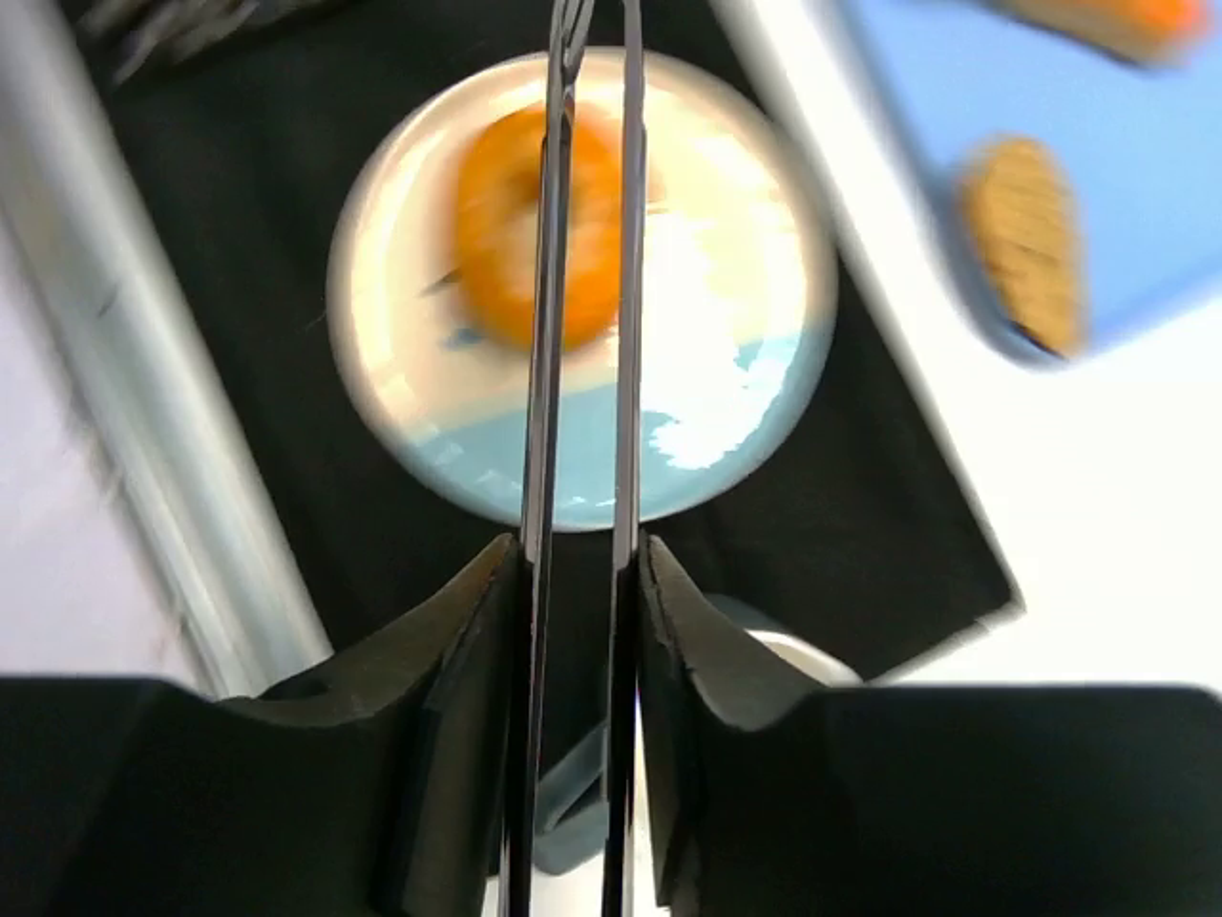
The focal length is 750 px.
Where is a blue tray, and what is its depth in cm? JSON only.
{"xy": [965, 75], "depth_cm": 35.7}
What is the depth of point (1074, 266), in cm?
33.6
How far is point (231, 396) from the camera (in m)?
0.325
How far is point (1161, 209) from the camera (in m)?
0.363
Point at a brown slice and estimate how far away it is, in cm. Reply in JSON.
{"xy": [1020, 218], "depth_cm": 33.0}
